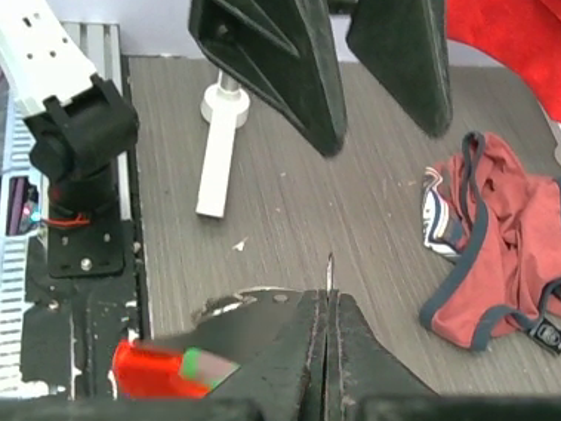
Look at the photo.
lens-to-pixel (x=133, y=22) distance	838 millimeters
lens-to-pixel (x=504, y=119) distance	848 millimeters
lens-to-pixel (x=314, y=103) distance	205 millimeters
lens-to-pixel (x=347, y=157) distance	746 millimeters
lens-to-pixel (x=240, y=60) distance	232 millimeters
